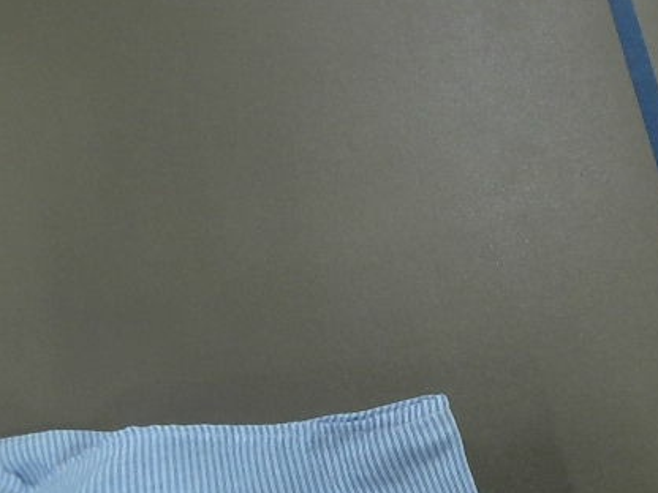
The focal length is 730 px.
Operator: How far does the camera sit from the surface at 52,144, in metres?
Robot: 0.342
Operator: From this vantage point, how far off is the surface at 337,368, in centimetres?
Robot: 28.5
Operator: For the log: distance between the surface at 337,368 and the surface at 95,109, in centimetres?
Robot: 16.6
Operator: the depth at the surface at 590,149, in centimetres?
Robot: 30.0
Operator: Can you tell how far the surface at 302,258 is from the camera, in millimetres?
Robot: 304
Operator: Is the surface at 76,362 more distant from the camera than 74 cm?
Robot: no
